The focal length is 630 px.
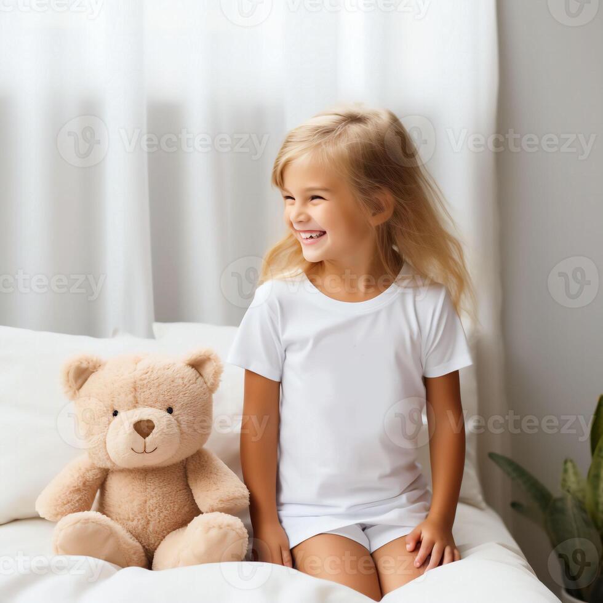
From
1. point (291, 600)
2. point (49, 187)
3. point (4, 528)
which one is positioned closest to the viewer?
point (291, 600)

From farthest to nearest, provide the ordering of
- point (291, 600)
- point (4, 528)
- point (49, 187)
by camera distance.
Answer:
1. point (49, 187)
2. point (4, 528)
3. point (291, 600)

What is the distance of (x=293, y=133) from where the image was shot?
1046 millimetres

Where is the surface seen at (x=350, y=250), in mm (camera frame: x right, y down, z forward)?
(81, -86, 1056)

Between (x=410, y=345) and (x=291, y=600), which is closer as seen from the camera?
(x=291, y=600)

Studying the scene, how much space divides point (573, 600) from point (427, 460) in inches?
17.6

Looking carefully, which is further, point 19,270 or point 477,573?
point 19,270

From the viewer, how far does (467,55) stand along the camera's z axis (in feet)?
4.71

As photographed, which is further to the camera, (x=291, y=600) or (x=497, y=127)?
(x=497, y=127)

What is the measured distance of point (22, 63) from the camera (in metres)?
1.38

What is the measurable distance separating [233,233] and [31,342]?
519mm

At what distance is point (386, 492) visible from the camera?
1022 mm

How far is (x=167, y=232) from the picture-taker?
4.87 feet

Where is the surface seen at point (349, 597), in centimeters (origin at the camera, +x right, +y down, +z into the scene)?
(6, 35, 74)

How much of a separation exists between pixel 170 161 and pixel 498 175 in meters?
0.79

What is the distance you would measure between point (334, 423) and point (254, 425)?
134mm

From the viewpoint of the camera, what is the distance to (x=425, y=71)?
1460mm

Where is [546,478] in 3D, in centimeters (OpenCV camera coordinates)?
(63, 45, 162)

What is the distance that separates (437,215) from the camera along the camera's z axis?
3.71 ft

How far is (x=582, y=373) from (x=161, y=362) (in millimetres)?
1123

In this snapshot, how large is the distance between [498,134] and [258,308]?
2.72 ft

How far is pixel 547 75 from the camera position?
1.53 meters

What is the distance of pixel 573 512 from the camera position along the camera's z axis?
4.19 feet
